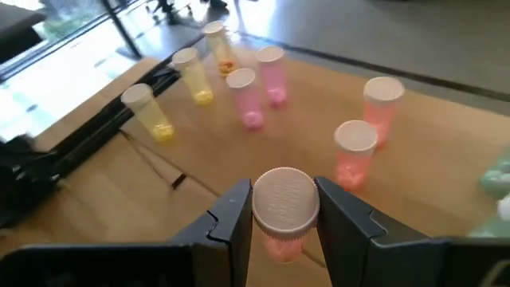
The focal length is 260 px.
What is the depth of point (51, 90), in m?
2.329
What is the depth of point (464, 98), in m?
1.457
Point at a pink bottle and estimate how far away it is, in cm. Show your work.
Pixel: (385, 90)
Edges: (365, 104), (394, 115)
Apparent span = √((394 − 365)² + (115 − 104)²) = 31 px
Physical span ≈ 2.3 cm
Distance from the camera = focal length × physical span ÷ apparent span = 260 × 2.3 ÷ 31 = 19.3 cm
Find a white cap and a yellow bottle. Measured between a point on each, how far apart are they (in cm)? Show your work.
White cap: at (285, 194), depth ≈ 9.4 cm
Yellow bottle: at (137, 98), depth ≈ 24.0 cm
Offset in the image plane ≈ 13.8 cm
Depth offset = 24.0 − 9.4 = 14.6 cm
Distance = √(offset in the image plane² + depth offset²) = √(13.8² + 14.6²) = 20.1 cm
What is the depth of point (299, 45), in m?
2.063
